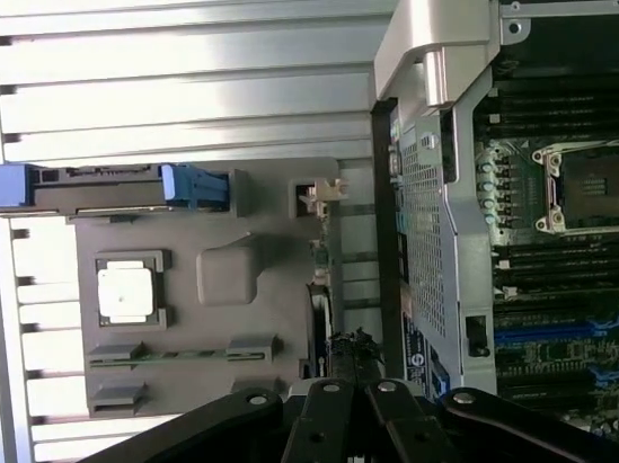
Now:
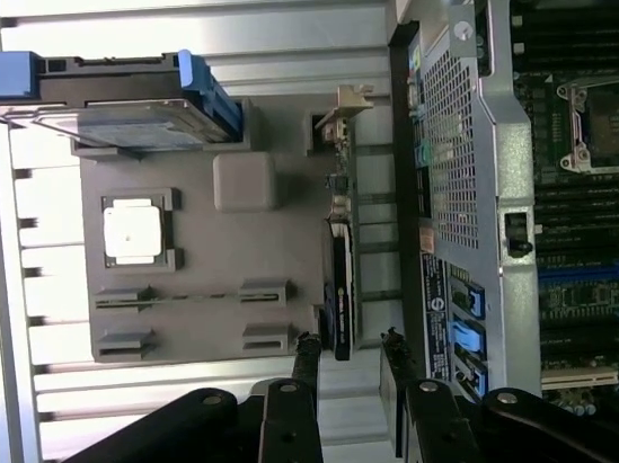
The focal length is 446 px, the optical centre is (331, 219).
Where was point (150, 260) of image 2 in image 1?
[142, 319]
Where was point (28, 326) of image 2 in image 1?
[26, 379]
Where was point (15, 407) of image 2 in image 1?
[13, 454]
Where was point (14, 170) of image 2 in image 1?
[12, 231]
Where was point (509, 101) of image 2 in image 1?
[472, 208]
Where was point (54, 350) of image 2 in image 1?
[51, 404]
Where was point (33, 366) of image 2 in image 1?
[30, 417]
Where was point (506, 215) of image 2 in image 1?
[467, 318]
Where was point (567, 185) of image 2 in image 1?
[542, 246]
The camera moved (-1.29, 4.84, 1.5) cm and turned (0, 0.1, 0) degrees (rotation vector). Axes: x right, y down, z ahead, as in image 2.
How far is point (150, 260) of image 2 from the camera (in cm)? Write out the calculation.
Match in image 1: (142, 319)
Lens distortion: small
Without the rotation = (142, 319) rotated by (0, -0.1, 0) degrees = (141, 319)
Shift in y = 319 − 260 = 59 px
Pixels from centre = 319 − 219 = 100 px
Depth = (focal length × move down − pixels from centre × move ahead) ÷ shift = (446 × 4.84 − 100 × 1.5) ÷ 59 = (2158.64 − 150) ÷ 59 = 2008.64 ÷ 59 = 34.0 cm
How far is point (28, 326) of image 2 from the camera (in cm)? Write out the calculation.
Match in image 1: (26, 379)
Lens distortion: small
Without the rotation = (26, 379) rotated by (0, -0.1, 0) degrees = (25, 379)
Shift in y = 379 − 326 = 53 px
Pixels from centre = 379 − 219 = 160 px
Depth = (focal length × move down − pixels from centre × move ahead) ÷ shift = (446 × 4.84 − 160 × 1.5) ÷ 53 = (2158.64 − 240) ÷ 53 = 1918.64 ÷ 53 = 36.2 cm
